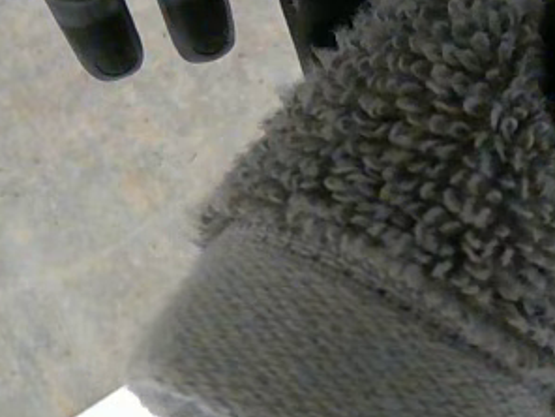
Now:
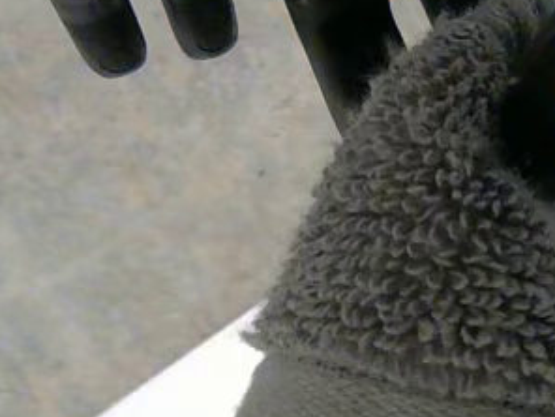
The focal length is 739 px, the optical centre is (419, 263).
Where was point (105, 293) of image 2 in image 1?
[111, 289]
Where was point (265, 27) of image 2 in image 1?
[265, 45]
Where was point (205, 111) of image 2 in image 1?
[207, 124]
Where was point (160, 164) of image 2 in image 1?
[164, 171]
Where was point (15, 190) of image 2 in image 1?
[32, 192]
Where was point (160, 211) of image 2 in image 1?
[163, 214]
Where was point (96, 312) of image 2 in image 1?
[102, 305]
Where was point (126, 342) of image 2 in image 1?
[129, 334]
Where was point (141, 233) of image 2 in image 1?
[145, 235]
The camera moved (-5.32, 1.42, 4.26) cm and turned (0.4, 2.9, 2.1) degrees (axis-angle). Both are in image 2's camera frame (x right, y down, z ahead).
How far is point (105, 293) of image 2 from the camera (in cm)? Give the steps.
Match in image 1: (111, 289)
Lens distortion: small
Corrected for the turn = (111, 289) rotated by (-0.4, -2.9, -2.1) degrees = (67, 307)
Shift in x = 67 − 105 = -38 px
Pixels from centre = 67 − 419 = -352 px
Depth = (focal length × move right − pixels from centre × move ahead) ÷ shift = (739 × (-5.32) − (-352) × 4.26) ÷ (-38) = (-3931.48 − (-1499.52)) ÷ (-38) = -2431.96 ÷ (-38) = 64.0 cm
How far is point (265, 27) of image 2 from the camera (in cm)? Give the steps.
Match in image 1: (265, 45)
Lens distortion: small
Corrected for the turn = (265, 45) rotated by (-0.4, -2.9, -2.1) degrees = (218, 55)
Shift in x = 218 − 265 = -47 px
Pixels from centre = 218 − 419 = -201 px
Depth = (focal length × move right − pixels from centre × move ahead) ÷ shift = (739 × (-5.32) − (-201) × 4.26) ÷ (-47) = (-3931.48 − (-856.26)) ÷ (-47) = -3075.22 ÷ (-47) = 65.4 cm
